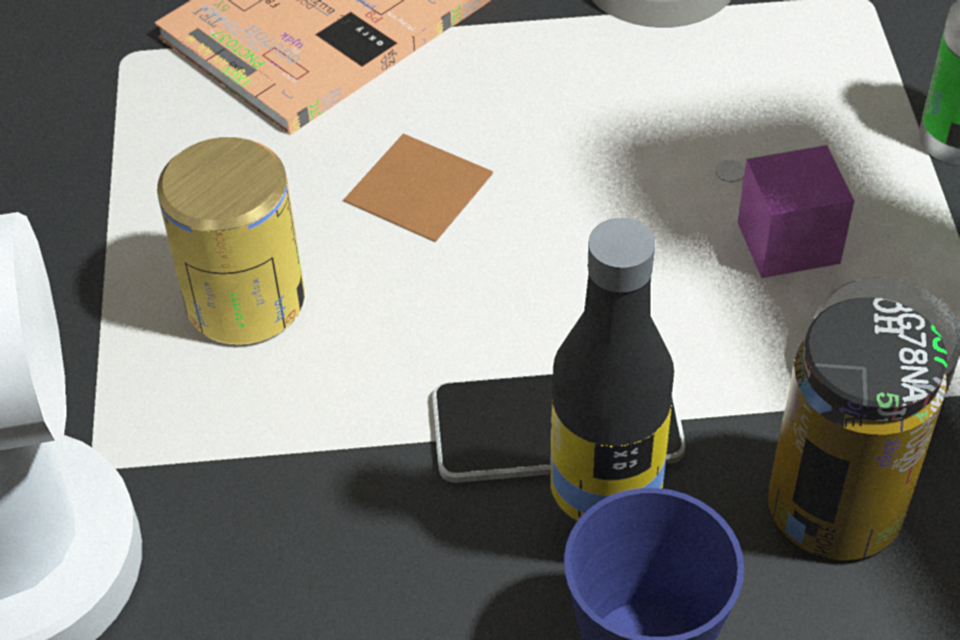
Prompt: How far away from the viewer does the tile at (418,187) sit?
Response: 1.086m.

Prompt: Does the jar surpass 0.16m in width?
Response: No

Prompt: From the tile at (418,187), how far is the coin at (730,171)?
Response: ~0.205m

